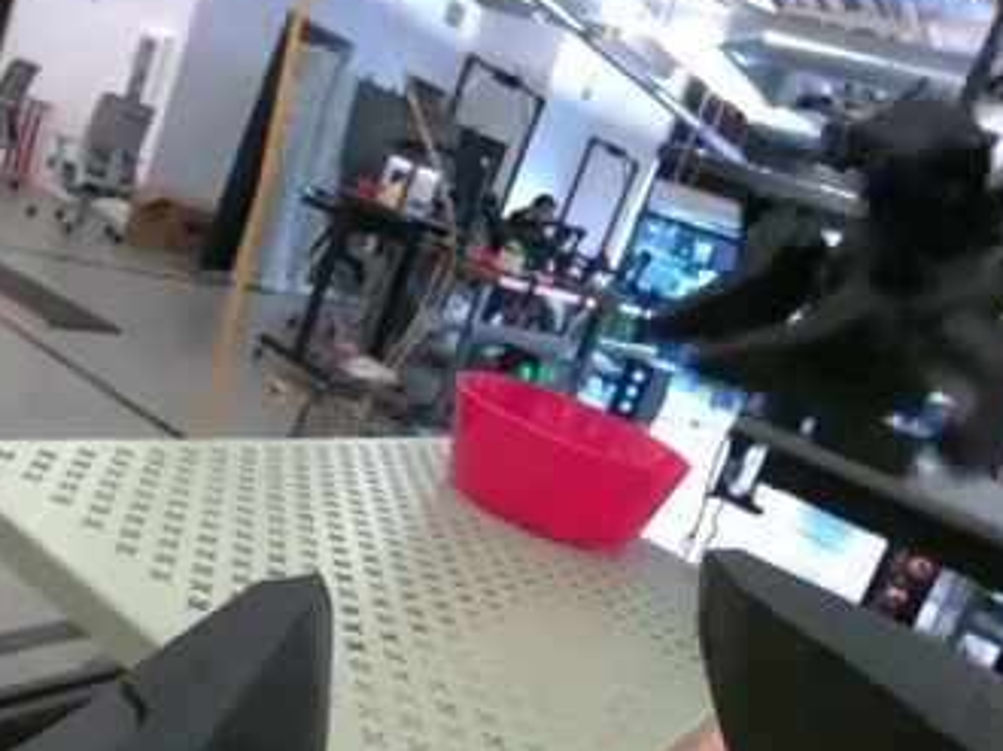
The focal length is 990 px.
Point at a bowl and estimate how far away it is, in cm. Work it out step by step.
Location: (566, 451)
Edges: (454, 423), (659, 509)
Size in pixels = sqrt((659 - 454)^2 + (509 - 423)^2) = 222 px
Real size ≈ 10.4 cm
Distance = focal length * real size / size in pixels = 990 * 10.4 / 222 = 46.4 cm
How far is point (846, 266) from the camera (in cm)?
40.7
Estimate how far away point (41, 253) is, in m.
4.972
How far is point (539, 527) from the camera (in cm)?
43.7
